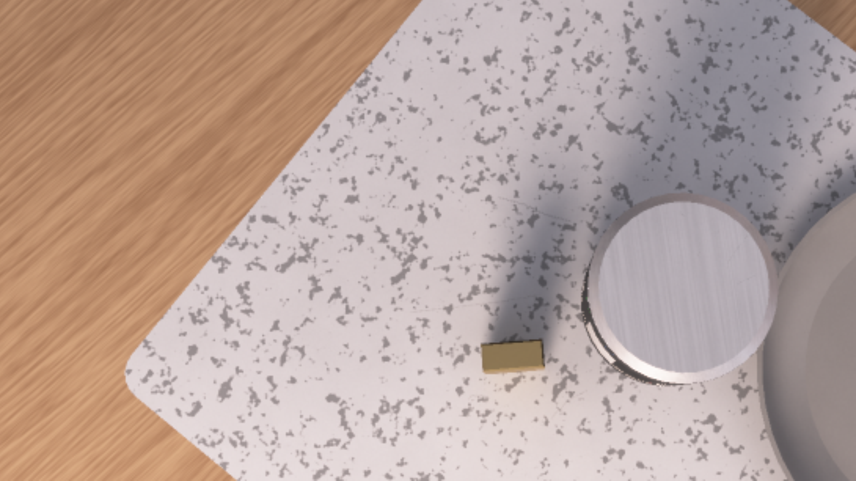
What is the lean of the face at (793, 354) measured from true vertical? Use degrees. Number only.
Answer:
71
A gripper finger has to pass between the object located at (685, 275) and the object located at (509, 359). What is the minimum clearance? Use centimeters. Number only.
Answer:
2.0
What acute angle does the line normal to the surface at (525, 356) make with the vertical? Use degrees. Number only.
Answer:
0
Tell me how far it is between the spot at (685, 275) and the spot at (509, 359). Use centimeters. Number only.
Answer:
8.9
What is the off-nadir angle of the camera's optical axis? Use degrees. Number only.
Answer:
6
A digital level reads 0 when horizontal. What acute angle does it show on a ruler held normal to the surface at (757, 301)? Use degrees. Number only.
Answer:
90
